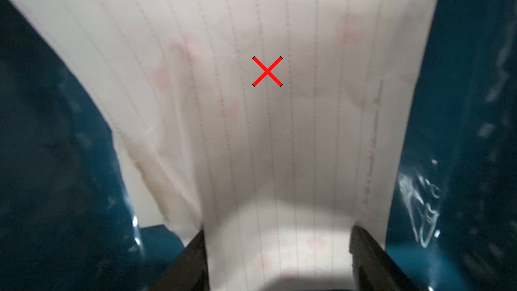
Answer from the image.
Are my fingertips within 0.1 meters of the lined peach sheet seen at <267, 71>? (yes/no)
yes

